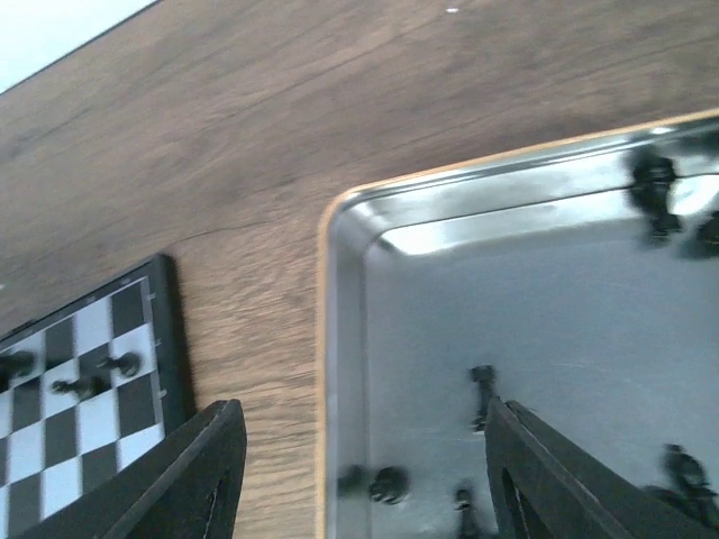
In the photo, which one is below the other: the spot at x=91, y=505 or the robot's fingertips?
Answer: In the photo, the spot at x=91, y=505 is below the robot's fingertips.
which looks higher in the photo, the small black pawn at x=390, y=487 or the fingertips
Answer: The fingertips are higher in the photo.
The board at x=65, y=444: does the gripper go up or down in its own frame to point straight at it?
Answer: In the gripper frame, the vertical direction toward the board at x=65, y=444 is down.
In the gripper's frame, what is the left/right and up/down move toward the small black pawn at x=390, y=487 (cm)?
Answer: The sideways and vertical offset from the gripper's axis to the small black pawn at x=390, y=487 is 1.2 cm to the right and 9.9 cm down.
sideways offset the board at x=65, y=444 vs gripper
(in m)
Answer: For the board at x=65, y=444: 0.187 m to the left.
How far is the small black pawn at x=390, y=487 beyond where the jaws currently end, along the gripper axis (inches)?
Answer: 2.5 in.
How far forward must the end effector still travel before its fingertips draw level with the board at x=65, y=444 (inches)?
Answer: 5.0 in or so.
